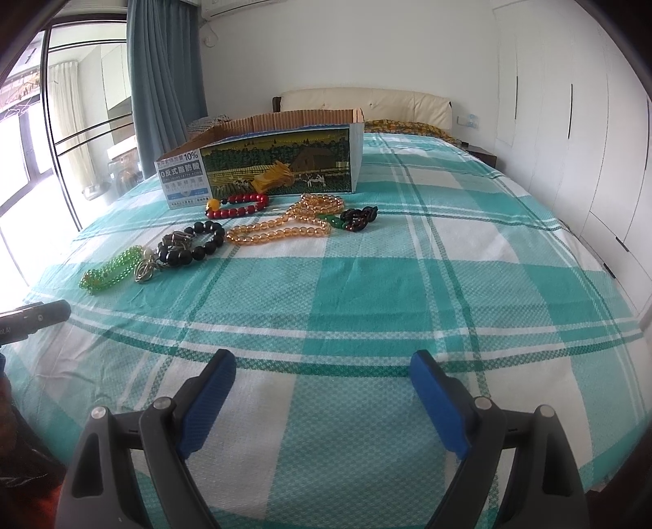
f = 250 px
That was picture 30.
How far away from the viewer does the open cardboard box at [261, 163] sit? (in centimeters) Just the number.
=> 26.9
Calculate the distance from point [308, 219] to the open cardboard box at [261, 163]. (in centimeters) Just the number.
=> 10.6
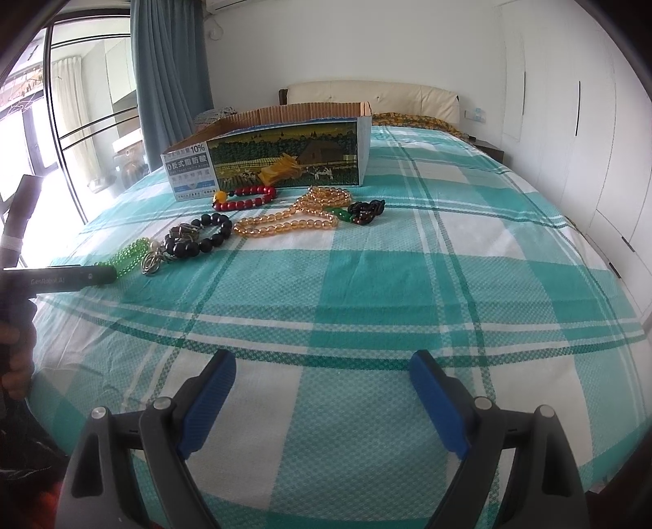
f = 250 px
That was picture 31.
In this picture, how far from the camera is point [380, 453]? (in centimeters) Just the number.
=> 8.7
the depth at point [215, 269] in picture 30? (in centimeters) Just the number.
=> 19.4
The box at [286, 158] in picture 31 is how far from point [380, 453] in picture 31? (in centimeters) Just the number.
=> 29.1
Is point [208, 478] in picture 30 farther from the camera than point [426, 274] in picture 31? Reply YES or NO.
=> NO
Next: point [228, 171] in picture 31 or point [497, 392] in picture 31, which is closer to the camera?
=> point [497, 392] in picture 31
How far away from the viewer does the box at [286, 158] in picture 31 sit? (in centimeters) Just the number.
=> 26.8
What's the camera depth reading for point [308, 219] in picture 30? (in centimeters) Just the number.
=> 23.6
